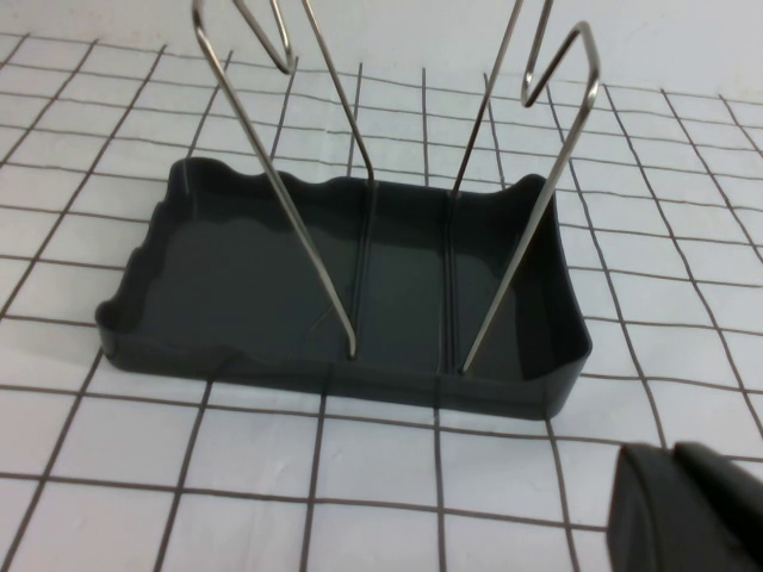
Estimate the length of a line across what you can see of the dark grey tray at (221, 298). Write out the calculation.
Physical size ≈ 21.7 cm
Opposite edges: (136, 249), (574, 302)
Size in the image = √((574 - 136)² + (302 - 249)²) = 441 px
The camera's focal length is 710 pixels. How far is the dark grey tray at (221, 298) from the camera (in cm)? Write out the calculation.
Distance = focal length × physical size / size in the image = 710 × 21.7 / 441 = 34.9 cm
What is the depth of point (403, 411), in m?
0.307
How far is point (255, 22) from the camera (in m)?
0.530
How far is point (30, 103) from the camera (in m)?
0.474
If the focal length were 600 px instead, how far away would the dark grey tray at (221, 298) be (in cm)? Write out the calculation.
Distance = focal length × physical size / size in the image = 600 × 21.7 / 441 = 29.5 cm
